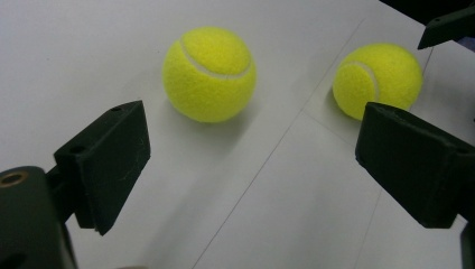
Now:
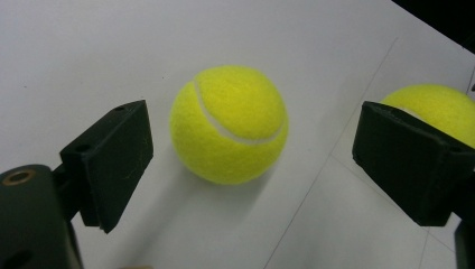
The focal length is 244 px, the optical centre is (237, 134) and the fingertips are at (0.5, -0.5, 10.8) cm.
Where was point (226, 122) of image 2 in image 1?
[202, 61]
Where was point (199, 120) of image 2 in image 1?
[182, 62]
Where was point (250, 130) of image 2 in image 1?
[221, 66]
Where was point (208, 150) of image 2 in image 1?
[190, 84]
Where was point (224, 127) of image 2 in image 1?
[201, 64]
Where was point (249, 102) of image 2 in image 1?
[219, 46]
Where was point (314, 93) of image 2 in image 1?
[287, 63]
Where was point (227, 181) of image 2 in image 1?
[208, 115]
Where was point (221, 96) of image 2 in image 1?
[198, 44]
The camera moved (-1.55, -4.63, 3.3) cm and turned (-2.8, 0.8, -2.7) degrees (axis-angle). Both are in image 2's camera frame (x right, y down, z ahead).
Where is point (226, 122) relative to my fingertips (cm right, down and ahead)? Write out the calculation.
Same point in image 1: (202, 61)
Lens distortion: small
Without the rotation = (202, 61) rotated by (2.8, -0.8, 2.7) degrees = (202, 46)
Shift in y = 46 - 122 = -76 px
Pixels from centre = 46 - 134 = -88 px
Depth = (focal length × move down - pixels from centre × move ahead) / shift = (244 × (-4.63) - (-88) × 3.3) / (-76) = (-1129.72 - (-290.4)) / (-76) = -839.32 / (-76) = 11.0 cm
Right of the camera = (x - centre x) × depth / focal length = (226 - 237) × 11.0 / 244 = -0.5 cm
Down from the camera = (y - centre y) × depth / focal length = (122 - 134) × 11.0 / 244 = -0.5 cm
From the fingertips = (right, down, depth) - fingertips = (-0.5, -0.5, 11.0) - (0.5, -0.5, 10.8) = (-1.0, 0.0, 0.2) cm
If I closed now, would that point be between the fingertips? yes
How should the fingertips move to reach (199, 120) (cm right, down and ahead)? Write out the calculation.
Same point in image 1: (182, 62)
Lens distortion: small
Without the rotation = (182, 62) rotated by (2.8, -0.8, 2.7) degrees = (181, 46)
Shift in y = 46 - 120 = -74 px
Pixels from centre = 46 - 134 = -88 px
Depth = (focal length × move down - pixels from centre × move ahead) / shift = (244 × (-4.63) - (-88) × 3.3) / (-74) = (-1129.72 - (-290.4)) / (-74) = -839.32 / (-74) = 11.3 cm
Right of the camera = (x - centre x) × depth / focal length = (199 - 237) × 11.3 / 244 = -1.8 cm
Down from the camera = (y - centre y) × depth / focal length = (120 - 134) × 11.3 / 244 = -0.6 cm
From the fingertips = (right, down, depth) - fingertips = (-1.8, -0.6, 11.3) - (0.5, -0.5, 10.8) = (-2.3, -0.1, 0.5) cm
If I closed now, would that point be between the fingertips? maybe
